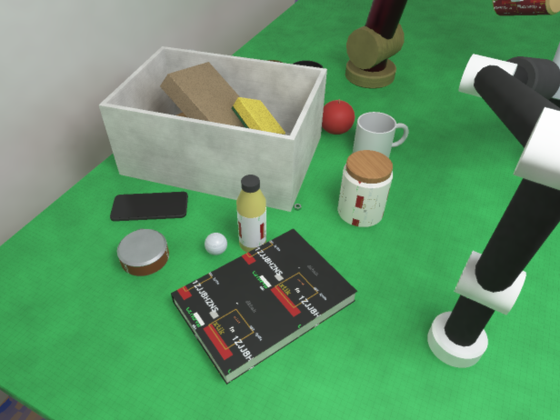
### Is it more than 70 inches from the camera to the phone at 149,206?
No

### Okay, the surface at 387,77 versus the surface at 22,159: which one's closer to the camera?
The surface at 22,159

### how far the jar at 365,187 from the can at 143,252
About 15.5 inches

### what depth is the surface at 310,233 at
About 33.2 inches

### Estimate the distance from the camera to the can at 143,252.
About 29.8 inches

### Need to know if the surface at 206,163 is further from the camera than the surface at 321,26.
No

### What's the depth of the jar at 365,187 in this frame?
About 30.8 inches

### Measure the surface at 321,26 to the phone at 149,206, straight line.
About 37.6 inches

